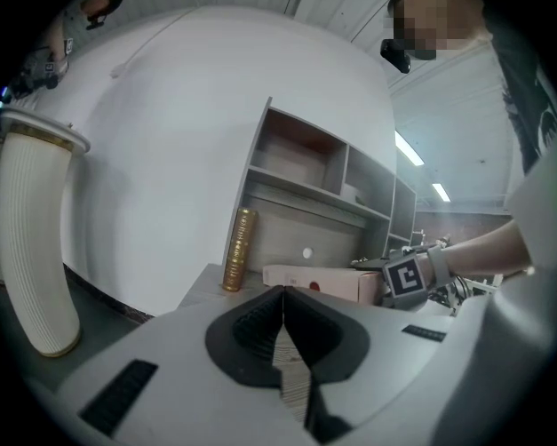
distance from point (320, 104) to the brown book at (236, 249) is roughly 75.5 centimeters
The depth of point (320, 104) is 52.2 centimeters.
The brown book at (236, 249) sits 32.3 centimeters from the camera.
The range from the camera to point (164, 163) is 39.2 centimeters.
